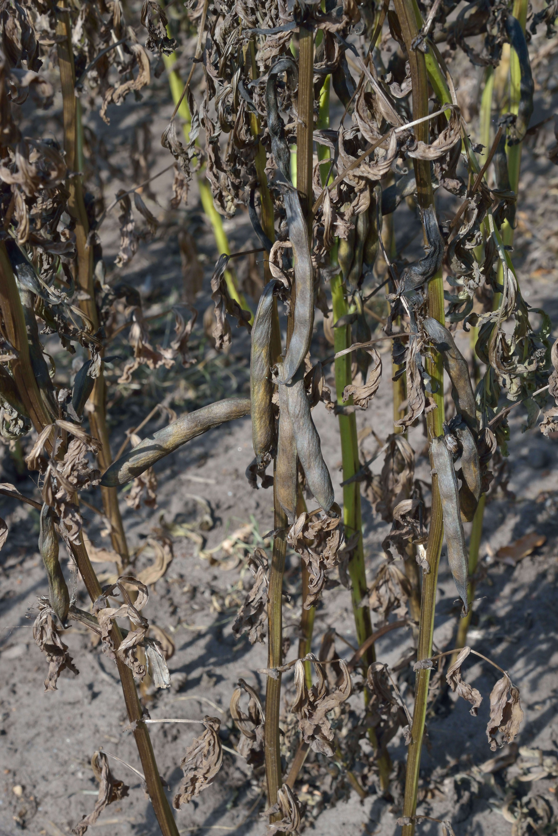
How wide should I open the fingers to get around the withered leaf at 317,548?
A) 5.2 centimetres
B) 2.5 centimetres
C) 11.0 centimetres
B) 2.5 centimetres
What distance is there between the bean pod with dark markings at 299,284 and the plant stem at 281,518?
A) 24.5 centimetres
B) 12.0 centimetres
B) 12.0 centimetres
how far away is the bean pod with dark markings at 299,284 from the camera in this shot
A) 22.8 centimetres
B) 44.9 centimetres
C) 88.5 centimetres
B) 44.9 centimetres
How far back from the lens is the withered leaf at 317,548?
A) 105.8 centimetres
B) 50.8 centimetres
B) 50.8 centimetres
